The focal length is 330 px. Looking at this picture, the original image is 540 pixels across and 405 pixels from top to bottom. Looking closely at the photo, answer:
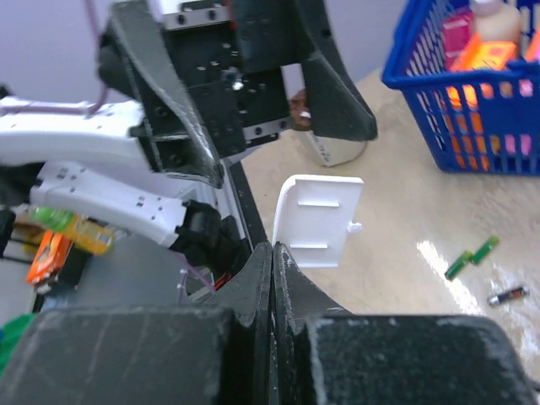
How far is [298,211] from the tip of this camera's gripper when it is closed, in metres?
0.026

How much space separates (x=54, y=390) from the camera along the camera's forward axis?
0.029 meters

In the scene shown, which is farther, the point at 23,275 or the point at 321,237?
the point at 23,275

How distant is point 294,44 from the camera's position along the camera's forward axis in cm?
21.8

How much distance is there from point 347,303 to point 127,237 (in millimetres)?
599

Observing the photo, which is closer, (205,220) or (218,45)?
(218,45)

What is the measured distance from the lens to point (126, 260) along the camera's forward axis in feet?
2.564

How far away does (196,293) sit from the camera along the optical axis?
0.619m

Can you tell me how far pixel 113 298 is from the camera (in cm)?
72.8

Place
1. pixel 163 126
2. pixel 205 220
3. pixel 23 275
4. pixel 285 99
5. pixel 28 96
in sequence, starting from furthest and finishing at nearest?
1. pixel 23 275
2. pixel 28 96
3. pixel 205 220
4. pixel 285 99
5. pixel 163 126

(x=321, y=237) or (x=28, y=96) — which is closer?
(x=321, y=237)

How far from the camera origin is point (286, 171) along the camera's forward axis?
2.245 ft

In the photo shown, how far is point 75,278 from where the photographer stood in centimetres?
80.1

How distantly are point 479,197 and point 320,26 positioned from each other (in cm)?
37.7

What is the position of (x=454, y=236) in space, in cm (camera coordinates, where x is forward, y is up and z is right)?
(44.9, -4.0, 24.2)

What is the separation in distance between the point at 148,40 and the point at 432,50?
0.403m

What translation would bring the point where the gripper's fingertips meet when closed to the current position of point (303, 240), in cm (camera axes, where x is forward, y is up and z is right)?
(-0.8, 0.4, 1.3)

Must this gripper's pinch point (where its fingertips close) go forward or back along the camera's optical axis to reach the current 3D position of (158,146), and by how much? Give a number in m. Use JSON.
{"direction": "forward", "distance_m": 0.056}

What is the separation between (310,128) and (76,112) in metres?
0.267

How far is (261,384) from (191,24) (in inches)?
8.30

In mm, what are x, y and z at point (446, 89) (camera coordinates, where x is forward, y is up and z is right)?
(360, 130, 186)

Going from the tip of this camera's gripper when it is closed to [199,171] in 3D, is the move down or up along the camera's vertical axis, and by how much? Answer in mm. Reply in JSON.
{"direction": "up", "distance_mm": 37}

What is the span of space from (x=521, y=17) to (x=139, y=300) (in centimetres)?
79.9

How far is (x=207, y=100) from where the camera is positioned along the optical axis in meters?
0.211

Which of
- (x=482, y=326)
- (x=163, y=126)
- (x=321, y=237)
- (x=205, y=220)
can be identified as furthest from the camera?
(x=205, y=220)

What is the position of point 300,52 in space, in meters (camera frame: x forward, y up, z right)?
(0.212, 0.099, 0.015)

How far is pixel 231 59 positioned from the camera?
0.222m
